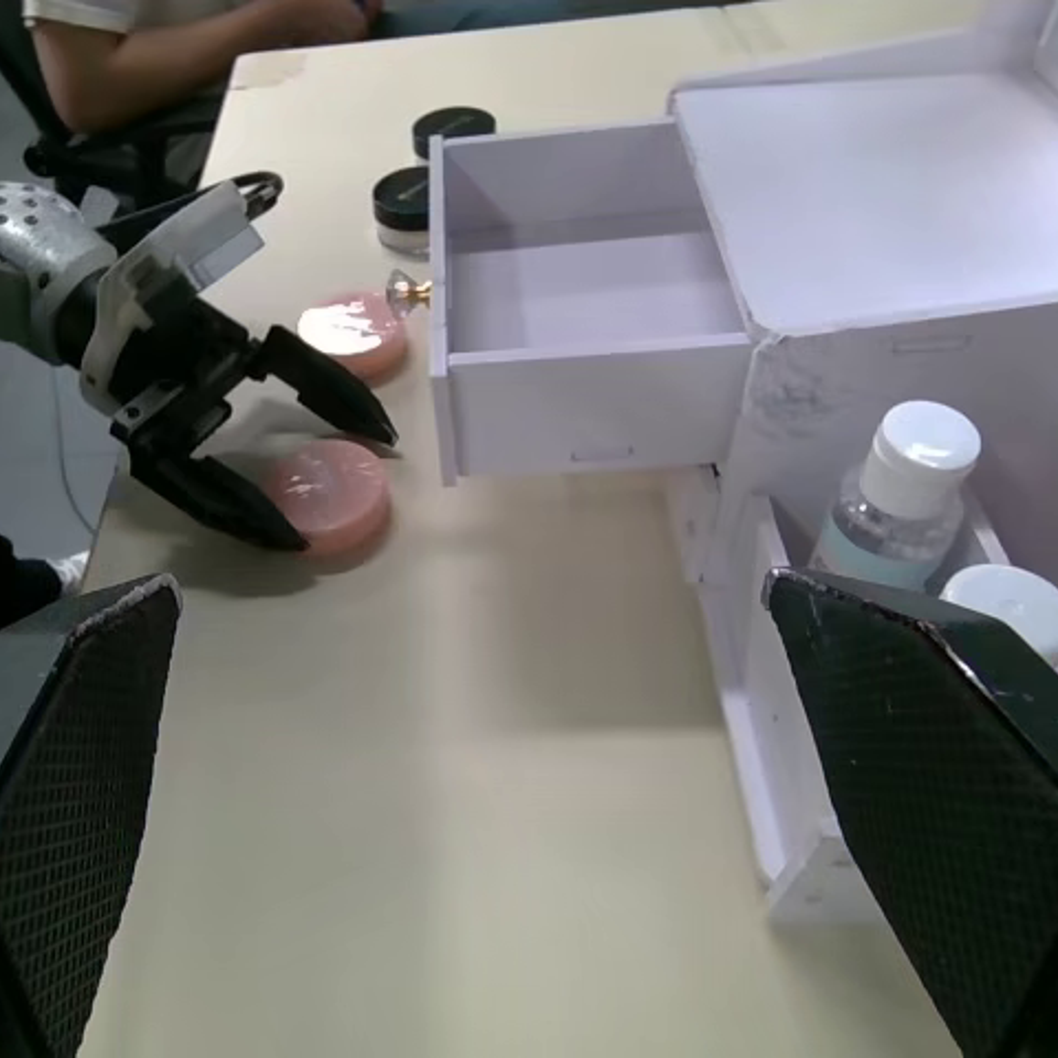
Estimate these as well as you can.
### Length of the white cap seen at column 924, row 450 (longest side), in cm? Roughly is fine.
about 3 cm

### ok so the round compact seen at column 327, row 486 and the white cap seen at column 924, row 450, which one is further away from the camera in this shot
the round compact

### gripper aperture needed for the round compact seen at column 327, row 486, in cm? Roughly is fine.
about 4 cm

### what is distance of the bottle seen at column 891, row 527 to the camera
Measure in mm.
about 211 mm

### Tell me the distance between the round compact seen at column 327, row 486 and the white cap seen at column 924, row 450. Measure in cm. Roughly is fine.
about 21 cm

